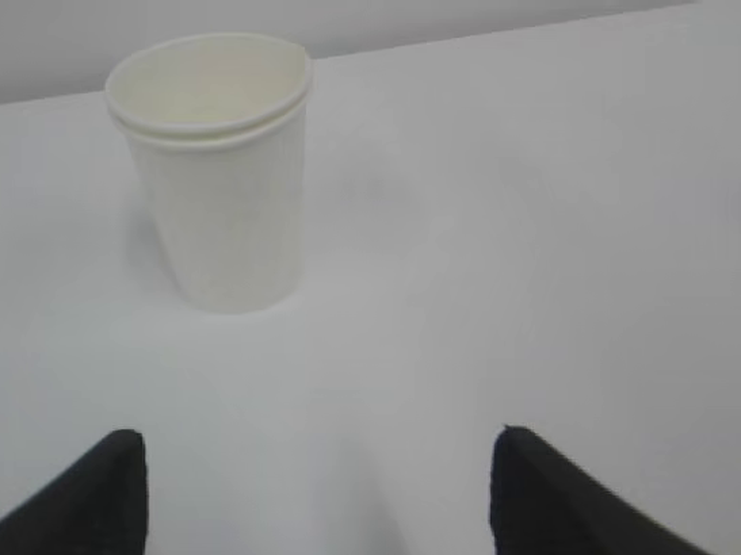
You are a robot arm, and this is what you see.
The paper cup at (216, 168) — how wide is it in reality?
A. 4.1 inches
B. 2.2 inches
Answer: B
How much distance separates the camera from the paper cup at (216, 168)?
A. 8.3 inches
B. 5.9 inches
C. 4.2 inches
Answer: A
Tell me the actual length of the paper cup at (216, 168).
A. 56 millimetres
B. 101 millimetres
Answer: B
